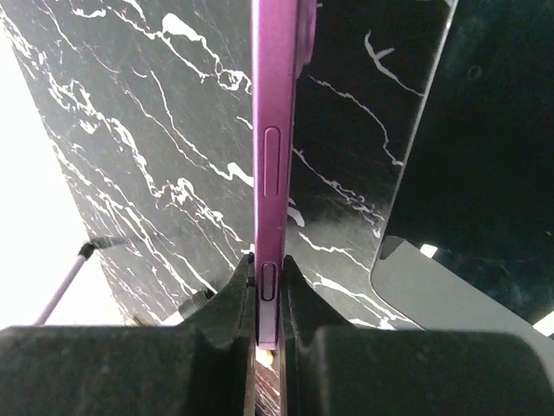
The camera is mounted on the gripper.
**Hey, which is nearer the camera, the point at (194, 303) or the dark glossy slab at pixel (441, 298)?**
dark glossy slab at pixel (441, 298)

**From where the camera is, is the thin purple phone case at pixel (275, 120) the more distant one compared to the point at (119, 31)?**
no

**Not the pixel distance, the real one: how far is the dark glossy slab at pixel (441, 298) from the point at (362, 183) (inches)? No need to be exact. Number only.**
2

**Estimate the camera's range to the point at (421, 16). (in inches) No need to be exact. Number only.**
4

